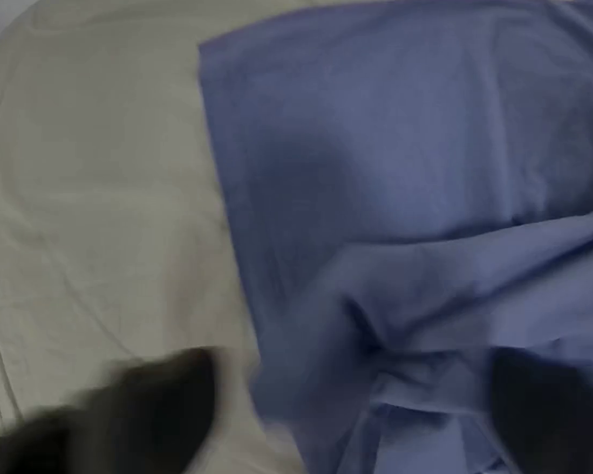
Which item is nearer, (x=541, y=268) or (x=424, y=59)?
(x=541, y=268)

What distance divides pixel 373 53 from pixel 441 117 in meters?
0.064

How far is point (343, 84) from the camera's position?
0.182 meters

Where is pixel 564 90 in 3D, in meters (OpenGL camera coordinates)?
(0.194, 0.107, -0.147)

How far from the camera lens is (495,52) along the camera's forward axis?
0.164 meters

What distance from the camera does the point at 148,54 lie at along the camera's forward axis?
220 mm

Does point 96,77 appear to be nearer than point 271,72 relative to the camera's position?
No

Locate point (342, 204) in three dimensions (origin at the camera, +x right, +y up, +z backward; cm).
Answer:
(2.5, 1.8, -16.3)

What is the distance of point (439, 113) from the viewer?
0.175m

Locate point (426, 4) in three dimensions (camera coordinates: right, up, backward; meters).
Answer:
(0.099, 0.192, -0.187)

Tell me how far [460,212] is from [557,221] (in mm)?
71

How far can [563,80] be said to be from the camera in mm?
149

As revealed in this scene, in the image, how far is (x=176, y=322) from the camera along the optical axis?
0.152m

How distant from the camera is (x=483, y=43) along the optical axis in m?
0.167

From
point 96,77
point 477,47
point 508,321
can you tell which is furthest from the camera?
point 96,77

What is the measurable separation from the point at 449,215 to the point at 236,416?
152mm

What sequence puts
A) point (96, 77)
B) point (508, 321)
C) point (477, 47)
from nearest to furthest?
point (508, 321)
point (477, 47)
point (96, 77)

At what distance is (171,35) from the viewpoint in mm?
225

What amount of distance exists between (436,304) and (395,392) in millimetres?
48

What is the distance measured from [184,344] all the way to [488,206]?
0.176 m

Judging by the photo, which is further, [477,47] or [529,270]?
[477,47]

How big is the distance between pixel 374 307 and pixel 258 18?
239 mm

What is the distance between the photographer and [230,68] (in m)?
0.192
